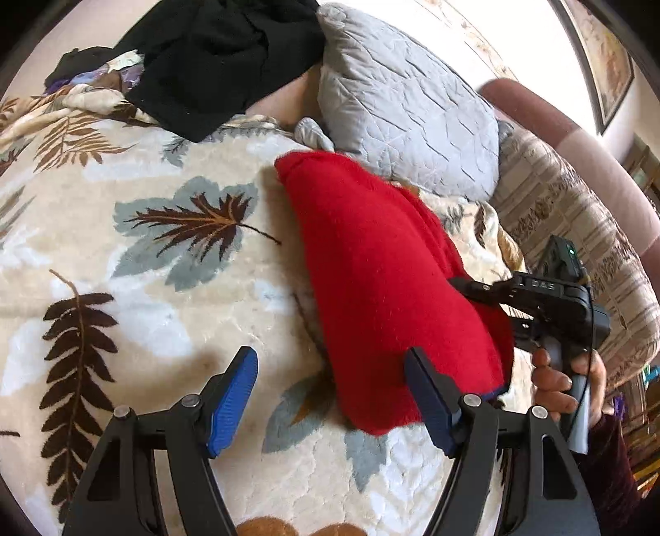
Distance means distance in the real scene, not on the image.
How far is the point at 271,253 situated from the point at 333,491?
7.40 inches

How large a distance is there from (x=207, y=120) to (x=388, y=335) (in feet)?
1.159

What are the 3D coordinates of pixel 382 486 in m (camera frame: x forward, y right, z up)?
(0.132, 0.037, -0.141)

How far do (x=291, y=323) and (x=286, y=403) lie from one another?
0.058 meters

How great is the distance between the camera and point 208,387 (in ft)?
0.265

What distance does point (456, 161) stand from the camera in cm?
43.8

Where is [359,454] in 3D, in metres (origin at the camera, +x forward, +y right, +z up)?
(0.143, 0.020, -0.115)

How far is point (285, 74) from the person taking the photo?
0.321 meters

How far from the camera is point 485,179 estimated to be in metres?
0.532

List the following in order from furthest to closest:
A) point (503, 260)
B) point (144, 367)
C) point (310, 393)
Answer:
point (503, 260) > point (310, 393) > point (144, 367)

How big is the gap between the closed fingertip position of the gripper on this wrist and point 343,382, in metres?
0.022

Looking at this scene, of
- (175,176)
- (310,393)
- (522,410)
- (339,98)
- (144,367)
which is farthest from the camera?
(339,98)

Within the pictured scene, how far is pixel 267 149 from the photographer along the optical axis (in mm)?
304

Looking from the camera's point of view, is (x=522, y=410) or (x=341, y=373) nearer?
(x=341, y=373)

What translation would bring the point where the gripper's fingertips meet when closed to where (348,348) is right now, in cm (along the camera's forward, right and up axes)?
(0.8, 1.1, -0.1)

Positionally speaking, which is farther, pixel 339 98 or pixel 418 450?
pixel 339 98

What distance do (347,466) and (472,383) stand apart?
9.5 cm

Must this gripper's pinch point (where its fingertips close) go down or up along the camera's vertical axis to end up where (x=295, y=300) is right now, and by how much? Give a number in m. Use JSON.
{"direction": "up", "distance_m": 0.022}

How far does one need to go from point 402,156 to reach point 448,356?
1.119ft

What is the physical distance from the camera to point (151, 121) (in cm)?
22.3

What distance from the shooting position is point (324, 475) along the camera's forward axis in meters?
0.125

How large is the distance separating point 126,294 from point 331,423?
0.163 metres

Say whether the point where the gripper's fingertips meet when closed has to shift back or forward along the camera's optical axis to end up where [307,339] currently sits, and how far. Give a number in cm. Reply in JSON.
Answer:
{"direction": "forward", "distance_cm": 5.0}

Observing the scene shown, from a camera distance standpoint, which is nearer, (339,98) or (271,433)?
(271,433)

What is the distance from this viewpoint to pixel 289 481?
114mm

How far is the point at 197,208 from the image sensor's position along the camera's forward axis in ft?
0.659

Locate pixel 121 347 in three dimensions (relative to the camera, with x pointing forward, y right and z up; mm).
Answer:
(110, -124, -38)
